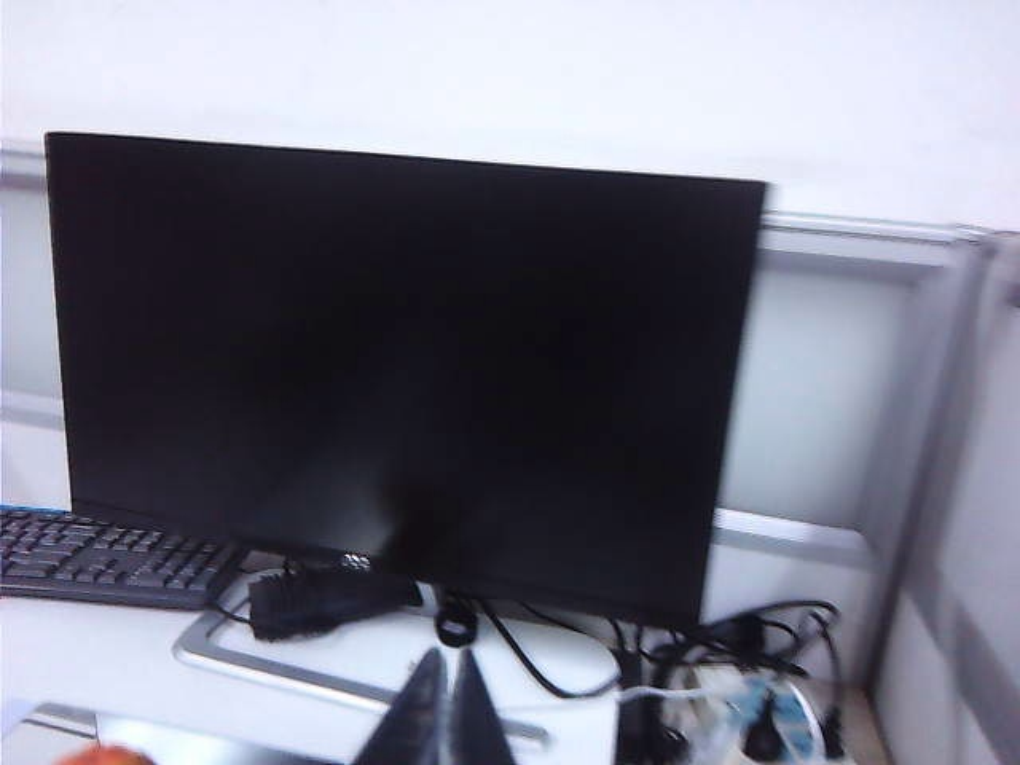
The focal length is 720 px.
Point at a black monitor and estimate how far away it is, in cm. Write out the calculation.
Location: (448, 370)
Opposite edges: (60, 354), (728, 405)
Span in pixels = sqrt((728 - 60)^2 + (405 - 354)^2) = 670 px
Physical span ≈ 53.2 cm
Distance from the camera = focal length * physical span / span in pixels = 720 * 53.2 / 670 = 57.2 cm
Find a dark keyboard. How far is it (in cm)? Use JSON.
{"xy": [66, 557], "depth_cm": 68.0}
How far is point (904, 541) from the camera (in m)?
0.66
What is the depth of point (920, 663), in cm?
60.2
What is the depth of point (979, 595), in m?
0.52
